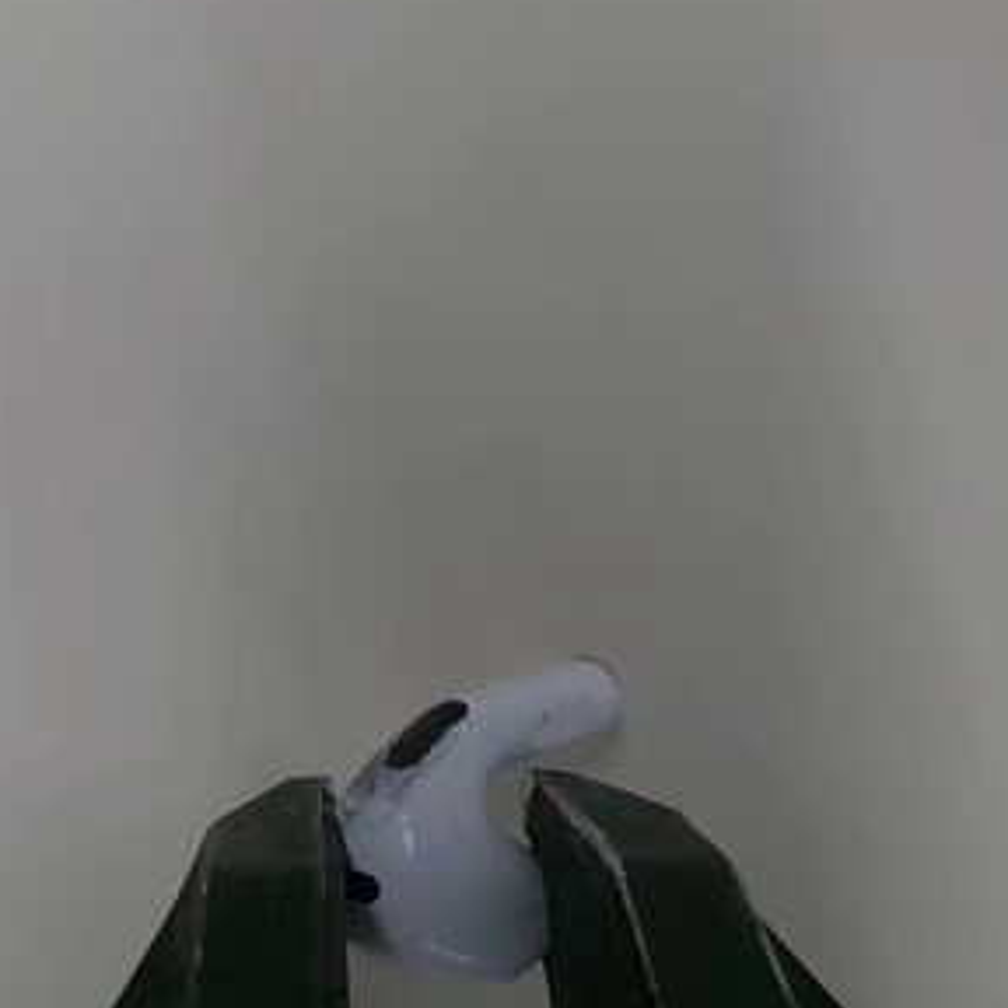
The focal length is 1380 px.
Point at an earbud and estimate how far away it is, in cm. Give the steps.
Location: (446, 901)
Endpoints: (414, 963), (503, 683)
Size in the image = sqrt((503 - 414)^2 + (963 - 683)^2) = 294 px
True size: about 2.1 cm
Depth = focal length * true size / size in the image = 1380 * 2.1 / 294 = 9.9 cm
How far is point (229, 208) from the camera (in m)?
0.10
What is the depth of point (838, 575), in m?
0.11
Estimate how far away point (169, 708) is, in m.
0.11
